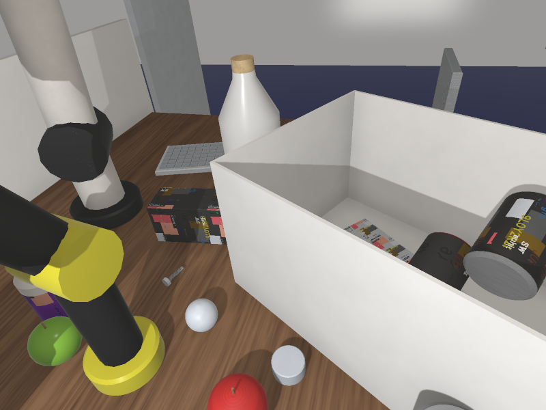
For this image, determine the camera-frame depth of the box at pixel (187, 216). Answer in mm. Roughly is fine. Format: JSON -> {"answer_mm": 598}
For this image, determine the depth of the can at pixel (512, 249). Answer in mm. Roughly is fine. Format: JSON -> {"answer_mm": 361}
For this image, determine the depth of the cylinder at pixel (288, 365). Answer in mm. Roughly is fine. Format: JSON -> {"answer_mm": 418}
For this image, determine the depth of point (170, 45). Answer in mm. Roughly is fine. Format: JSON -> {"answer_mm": 2244}
